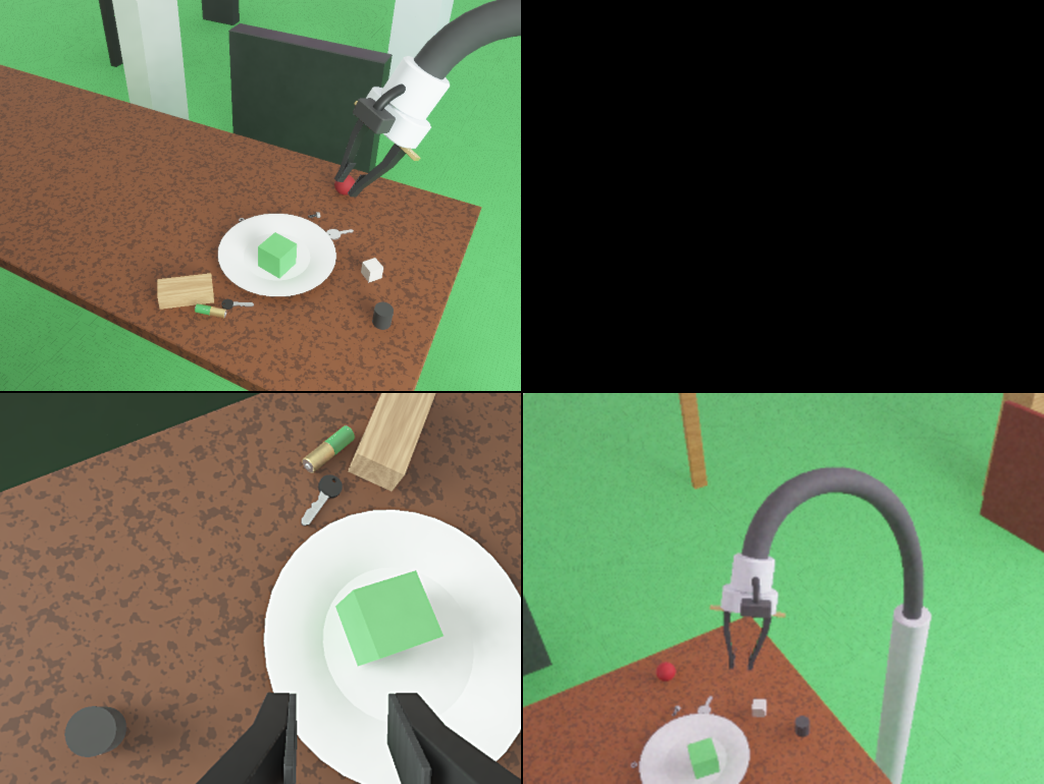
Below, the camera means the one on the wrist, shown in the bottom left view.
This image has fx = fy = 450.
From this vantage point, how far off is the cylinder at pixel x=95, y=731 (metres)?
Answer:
0.279 m.
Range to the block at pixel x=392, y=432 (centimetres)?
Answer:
36.2 cm.
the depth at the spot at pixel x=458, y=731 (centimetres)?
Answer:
32.0 cm.
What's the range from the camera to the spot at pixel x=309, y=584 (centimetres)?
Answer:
33.8 cm.
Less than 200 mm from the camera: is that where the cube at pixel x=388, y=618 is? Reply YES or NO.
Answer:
NO.
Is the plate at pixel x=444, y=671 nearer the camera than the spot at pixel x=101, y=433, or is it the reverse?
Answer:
The plate at pixel x=444, y=671.
